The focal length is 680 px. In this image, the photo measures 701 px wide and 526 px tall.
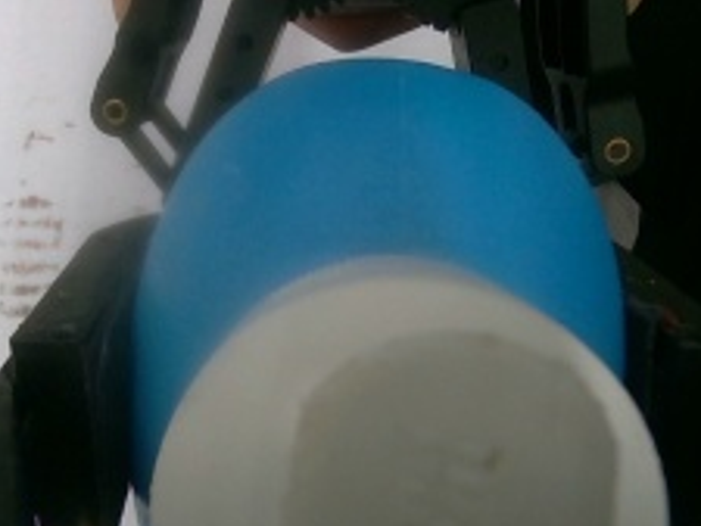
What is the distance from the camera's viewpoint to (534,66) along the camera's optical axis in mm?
141

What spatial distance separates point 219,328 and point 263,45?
75mm

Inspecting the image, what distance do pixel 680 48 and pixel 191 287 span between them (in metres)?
0.492

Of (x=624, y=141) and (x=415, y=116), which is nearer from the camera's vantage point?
(x=415, y=116)

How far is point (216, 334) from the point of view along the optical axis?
0.066 m

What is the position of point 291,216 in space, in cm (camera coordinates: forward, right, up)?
(6.5, -0.6, 0.5)

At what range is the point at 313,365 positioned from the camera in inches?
2.17

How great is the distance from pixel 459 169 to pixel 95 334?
0.042m

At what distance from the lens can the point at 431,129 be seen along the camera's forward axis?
69 millimetres

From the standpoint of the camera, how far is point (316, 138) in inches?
2.72

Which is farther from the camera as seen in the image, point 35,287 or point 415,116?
point 35,287

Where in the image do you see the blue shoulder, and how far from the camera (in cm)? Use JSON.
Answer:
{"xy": [381, 206], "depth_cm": 6.5}

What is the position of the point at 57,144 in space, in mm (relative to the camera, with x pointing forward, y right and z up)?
(332, -152, 61)

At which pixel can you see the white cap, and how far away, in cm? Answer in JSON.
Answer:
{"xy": [412, 455], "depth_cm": 5.6}

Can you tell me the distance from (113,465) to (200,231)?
0.030 meters

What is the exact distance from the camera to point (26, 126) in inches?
12.99

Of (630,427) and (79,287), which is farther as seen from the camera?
(79,287)

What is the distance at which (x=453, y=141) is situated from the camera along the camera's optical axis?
0.225 ft

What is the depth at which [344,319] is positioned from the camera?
0.056 meters
